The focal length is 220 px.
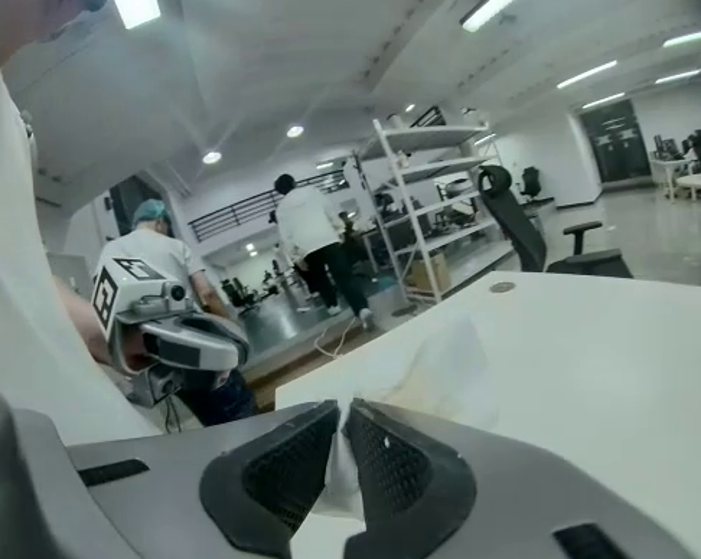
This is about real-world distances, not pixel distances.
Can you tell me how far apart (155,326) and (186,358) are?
0.048 meters

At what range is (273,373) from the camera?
1.863 m

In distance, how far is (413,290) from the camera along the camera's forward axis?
2.580 metres

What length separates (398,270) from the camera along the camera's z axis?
264.6cm

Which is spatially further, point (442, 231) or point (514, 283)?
point (442, 231)

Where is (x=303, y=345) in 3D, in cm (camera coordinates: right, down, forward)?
(-49.0, 68.6, 219.2)

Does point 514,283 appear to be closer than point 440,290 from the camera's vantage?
Yes

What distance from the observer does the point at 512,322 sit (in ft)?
1.008

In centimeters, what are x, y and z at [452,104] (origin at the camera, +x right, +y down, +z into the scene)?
(166.0, -288.3, 291.4)

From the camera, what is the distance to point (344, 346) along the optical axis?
6.714 ft

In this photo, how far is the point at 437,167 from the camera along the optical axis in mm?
2200

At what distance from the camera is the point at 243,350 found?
0.186m

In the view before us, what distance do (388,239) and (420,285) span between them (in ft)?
2.134

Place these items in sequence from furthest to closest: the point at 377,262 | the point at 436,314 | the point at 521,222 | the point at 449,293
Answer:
the point at 377,262, the point at 449,293, the point at 521,222, the point at 436,314

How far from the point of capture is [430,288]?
2266 millimetres

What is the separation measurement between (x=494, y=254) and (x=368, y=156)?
206.0cm

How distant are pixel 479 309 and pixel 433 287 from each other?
1860 mm
